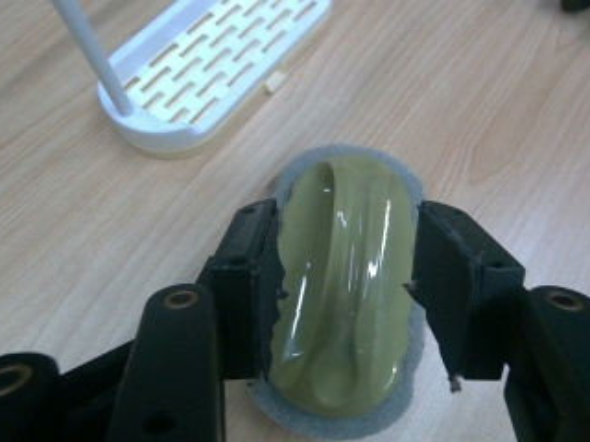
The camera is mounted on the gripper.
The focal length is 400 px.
depth at the surface at (43,23): 10.2 inches
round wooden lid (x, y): can't see any round wooden lid
depth of the green sponge: 6.0 inches
